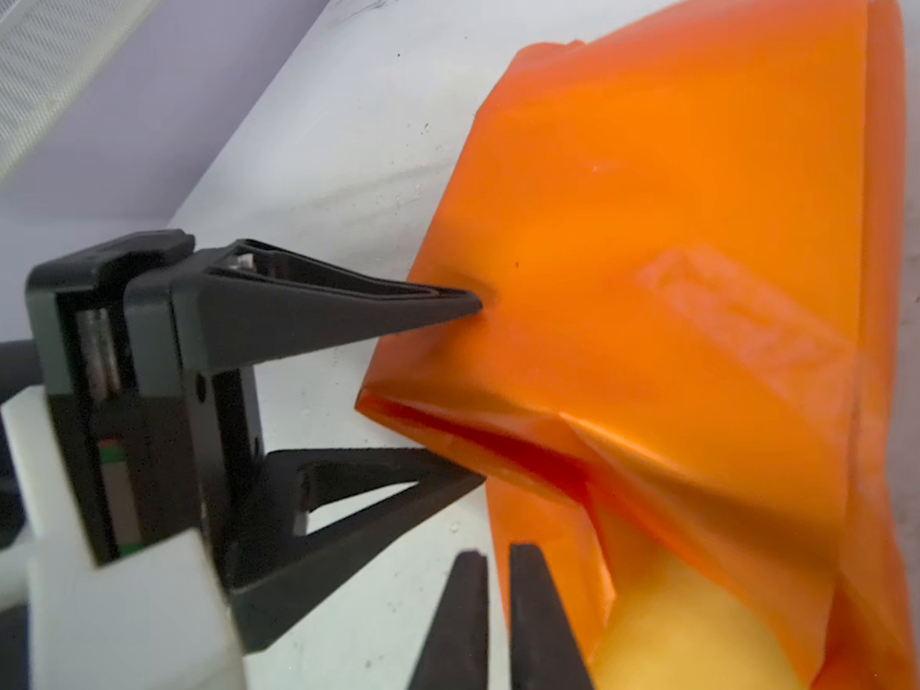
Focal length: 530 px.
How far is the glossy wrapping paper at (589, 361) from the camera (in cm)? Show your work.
Actual size ~ 13.8 cm
Edges: (369, 368), (893, 353)
Size in pixels = sqrt((893 - 369)**2 + (368 - 353)**2) = 524 px
Distance = focal length * actual size / size in pixels = 530 * 13.8 / 524 = 14.0 cm
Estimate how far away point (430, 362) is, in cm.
16.1
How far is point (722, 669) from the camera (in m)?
0.16
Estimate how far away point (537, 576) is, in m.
0.08
